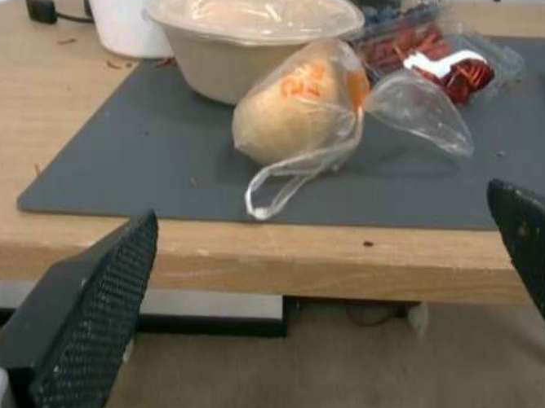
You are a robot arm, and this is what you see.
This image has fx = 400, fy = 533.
What's the camera's distance to the spot at (311,368)?
Looking through the camera, the spot at (311,368) is about 44.6 in away.

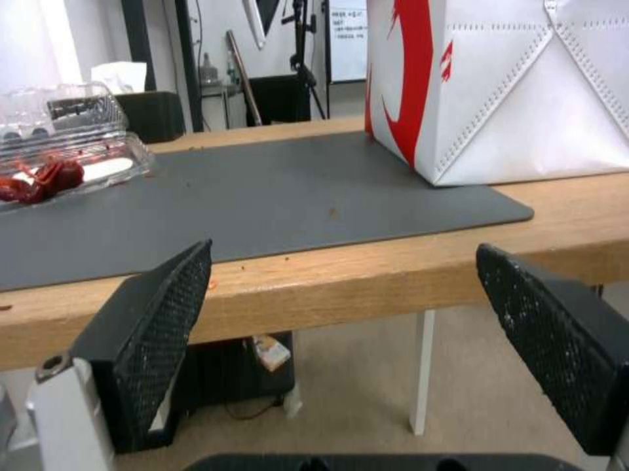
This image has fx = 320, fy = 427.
What's the camera's distance to the bag at (511,86)?
Looking through the camera, the bag at (511,86) is about 9.9 in away.

